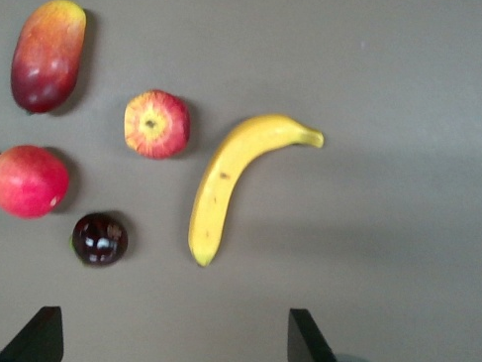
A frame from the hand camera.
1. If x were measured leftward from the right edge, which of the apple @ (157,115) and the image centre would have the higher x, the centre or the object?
the object
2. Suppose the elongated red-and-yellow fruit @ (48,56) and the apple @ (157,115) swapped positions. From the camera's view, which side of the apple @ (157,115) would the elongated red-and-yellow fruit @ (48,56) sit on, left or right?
right
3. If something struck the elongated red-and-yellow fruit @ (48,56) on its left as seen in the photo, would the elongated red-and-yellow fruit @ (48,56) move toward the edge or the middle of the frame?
the middle
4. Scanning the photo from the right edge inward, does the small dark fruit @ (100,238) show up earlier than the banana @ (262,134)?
no
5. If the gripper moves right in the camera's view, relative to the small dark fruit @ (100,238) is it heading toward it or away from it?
away from it
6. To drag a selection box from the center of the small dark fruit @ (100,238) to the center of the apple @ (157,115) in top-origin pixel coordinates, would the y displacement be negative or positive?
negative
